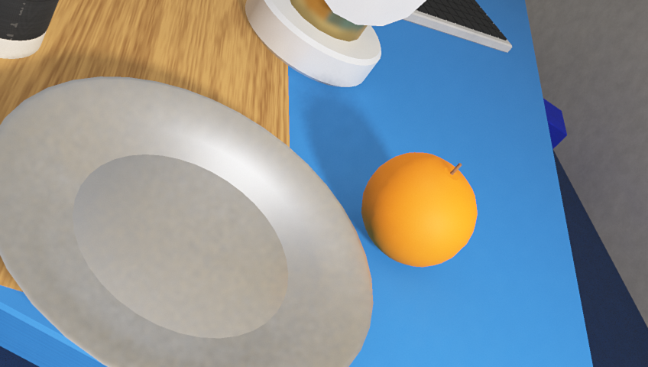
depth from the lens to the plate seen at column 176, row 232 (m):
0.421
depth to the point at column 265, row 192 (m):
0.487
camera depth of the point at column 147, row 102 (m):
0.468
